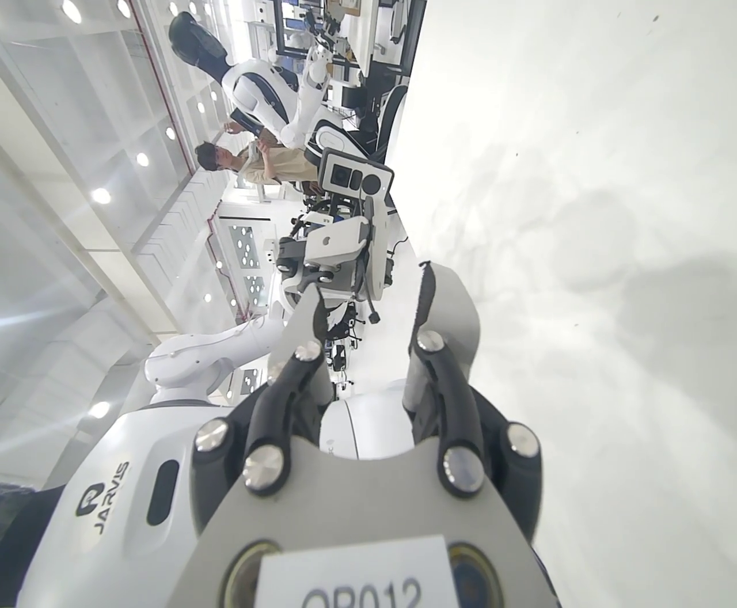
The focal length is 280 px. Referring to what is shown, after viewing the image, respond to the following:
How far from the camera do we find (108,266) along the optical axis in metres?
3.48

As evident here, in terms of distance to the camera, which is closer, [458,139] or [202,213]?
[458,139]

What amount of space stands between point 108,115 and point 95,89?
280 mm

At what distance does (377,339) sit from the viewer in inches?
133.14

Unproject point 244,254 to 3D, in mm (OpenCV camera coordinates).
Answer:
(-2726, -741, 5487)

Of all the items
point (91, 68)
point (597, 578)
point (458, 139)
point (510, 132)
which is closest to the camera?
point (597, 578)

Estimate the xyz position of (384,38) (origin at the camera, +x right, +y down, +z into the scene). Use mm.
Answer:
(106, -2260, 2331)

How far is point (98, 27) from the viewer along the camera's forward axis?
10.319 ft

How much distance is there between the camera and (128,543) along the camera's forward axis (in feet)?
0.96

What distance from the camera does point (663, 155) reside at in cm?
12.4

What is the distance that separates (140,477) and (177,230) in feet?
16.41

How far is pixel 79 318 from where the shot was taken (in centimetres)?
345.1

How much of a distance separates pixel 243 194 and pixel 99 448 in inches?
229.83

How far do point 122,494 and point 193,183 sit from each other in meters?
5.61

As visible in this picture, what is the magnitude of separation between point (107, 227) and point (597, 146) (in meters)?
4.74

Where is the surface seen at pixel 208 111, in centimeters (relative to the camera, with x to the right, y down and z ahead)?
(-321.8, -348.2, 501.4)

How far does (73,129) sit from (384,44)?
3770 millimetres

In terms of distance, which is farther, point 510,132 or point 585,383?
point 510,132

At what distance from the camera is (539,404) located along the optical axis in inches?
7.50

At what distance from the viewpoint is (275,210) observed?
5.32m

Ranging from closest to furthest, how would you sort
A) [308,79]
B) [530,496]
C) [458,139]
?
[530,496] < [458,139] < [308,79]

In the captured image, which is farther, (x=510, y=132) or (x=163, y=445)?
(x=163, y=445)

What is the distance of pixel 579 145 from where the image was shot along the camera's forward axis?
164mm
